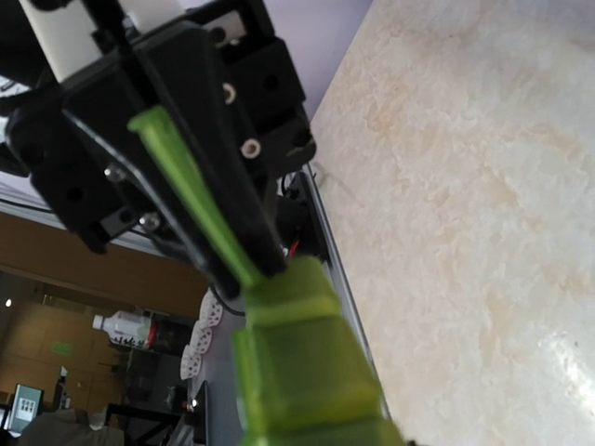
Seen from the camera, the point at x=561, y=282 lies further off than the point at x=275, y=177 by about 7.5 cm.
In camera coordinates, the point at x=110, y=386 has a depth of 410.0 cm.
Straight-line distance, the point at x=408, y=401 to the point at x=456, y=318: 7.7 cm.
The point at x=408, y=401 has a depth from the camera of 34.3 cm.
